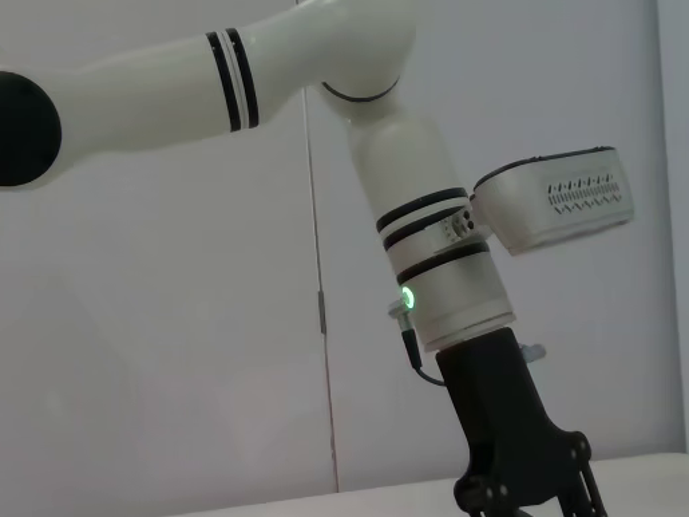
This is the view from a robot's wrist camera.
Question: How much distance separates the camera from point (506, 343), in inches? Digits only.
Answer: 18.0

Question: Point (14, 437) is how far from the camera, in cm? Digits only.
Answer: 80.9

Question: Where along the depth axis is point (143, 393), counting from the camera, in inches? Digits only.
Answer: 32.6

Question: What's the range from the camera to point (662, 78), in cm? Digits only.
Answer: 87.0

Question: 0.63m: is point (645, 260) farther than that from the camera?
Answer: yes

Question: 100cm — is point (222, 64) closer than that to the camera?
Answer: yes

